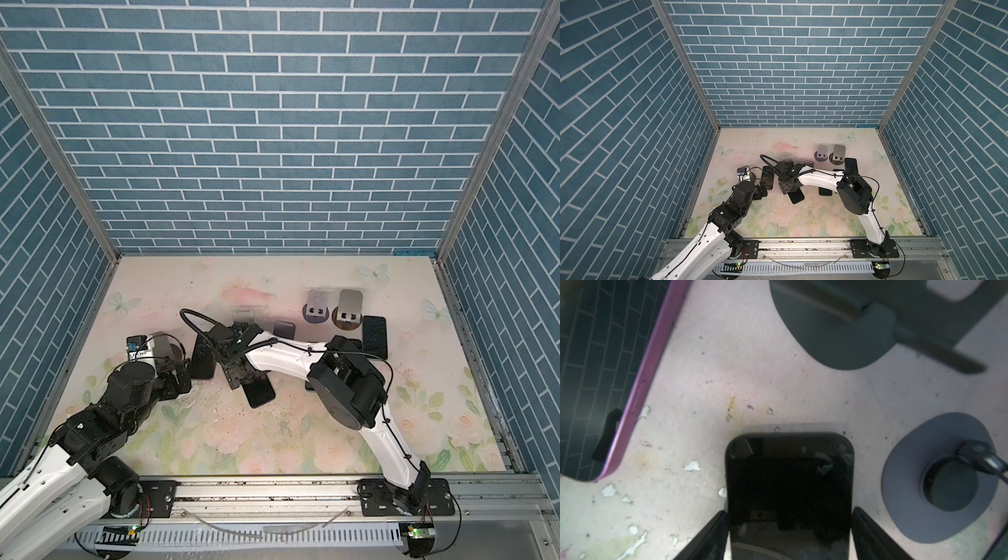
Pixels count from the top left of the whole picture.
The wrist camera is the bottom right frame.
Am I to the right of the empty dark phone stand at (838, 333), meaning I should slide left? no
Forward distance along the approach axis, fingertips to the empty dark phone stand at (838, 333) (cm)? 3.9
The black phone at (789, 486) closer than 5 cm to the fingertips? yes
